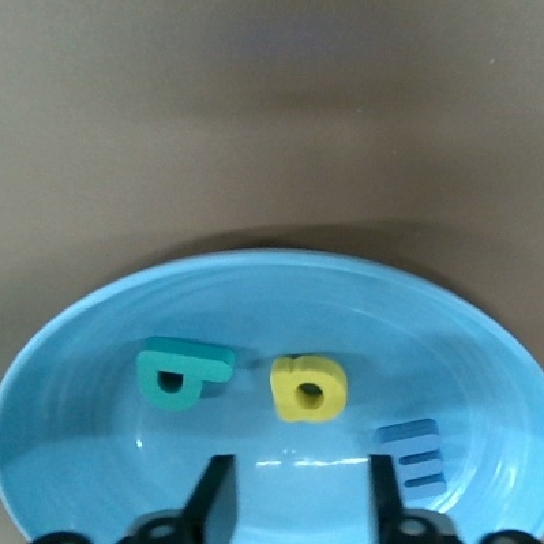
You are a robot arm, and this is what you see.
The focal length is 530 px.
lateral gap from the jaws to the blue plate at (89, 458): 8 centimeters left
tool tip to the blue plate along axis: 3 centimeters
